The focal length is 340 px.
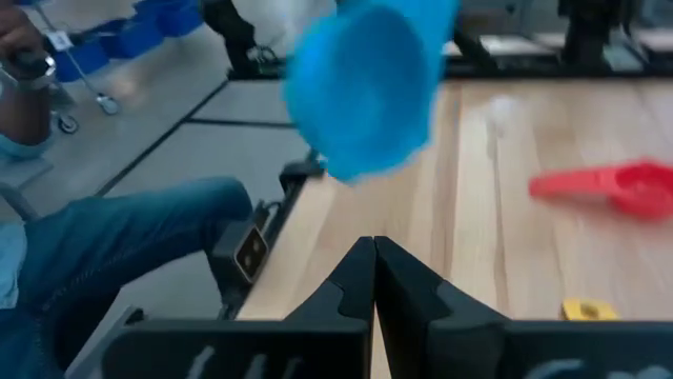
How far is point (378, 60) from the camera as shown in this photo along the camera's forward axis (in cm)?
13.8

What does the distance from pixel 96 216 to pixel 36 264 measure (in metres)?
0.120

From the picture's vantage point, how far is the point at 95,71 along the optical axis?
8.731ft

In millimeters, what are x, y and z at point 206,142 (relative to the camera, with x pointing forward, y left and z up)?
(2171, 836, 315)

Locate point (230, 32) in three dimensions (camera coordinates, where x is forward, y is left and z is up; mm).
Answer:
(643, 203, 303)

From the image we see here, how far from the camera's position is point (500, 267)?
308 mm

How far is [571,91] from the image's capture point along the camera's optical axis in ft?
1.635

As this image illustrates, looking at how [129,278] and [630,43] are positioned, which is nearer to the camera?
[630,43]

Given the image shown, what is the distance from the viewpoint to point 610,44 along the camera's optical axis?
0.501 metres

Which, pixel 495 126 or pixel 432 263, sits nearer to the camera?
pixel 432 263

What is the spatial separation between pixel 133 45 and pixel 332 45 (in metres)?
3.384

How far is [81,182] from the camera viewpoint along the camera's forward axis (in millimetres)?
2033

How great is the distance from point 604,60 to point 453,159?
0.308m

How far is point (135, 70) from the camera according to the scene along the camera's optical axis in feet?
10.659

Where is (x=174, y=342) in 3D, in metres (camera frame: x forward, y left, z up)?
(0.036, 0.017, -0.016)

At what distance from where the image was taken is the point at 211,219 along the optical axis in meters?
0.710

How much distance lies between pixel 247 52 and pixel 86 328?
640mm

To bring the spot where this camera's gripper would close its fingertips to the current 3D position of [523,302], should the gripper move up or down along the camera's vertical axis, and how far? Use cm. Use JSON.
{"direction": "down", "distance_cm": 7.3}

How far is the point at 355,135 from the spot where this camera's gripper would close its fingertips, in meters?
0.053

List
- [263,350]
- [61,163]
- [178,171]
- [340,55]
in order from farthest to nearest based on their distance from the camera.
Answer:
[61,163], [178,171], [340,55], [263,350]

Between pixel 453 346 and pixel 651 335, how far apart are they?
2.2 centimetres

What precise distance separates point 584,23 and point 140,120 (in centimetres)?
278.0

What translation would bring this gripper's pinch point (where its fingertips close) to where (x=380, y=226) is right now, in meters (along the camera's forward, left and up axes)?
(0.256, -0.035, -0.019)

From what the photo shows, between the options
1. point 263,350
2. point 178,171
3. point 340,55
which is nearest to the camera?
point 263,350

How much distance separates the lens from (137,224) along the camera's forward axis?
0.674 meters

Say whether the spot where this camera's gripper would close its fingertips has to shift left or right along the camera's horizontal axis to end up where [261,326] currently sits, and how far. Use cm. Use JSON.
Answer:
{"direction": "left", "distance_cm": 1.8}

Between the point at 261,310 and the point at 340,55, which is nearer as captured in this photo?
the point at 340,55
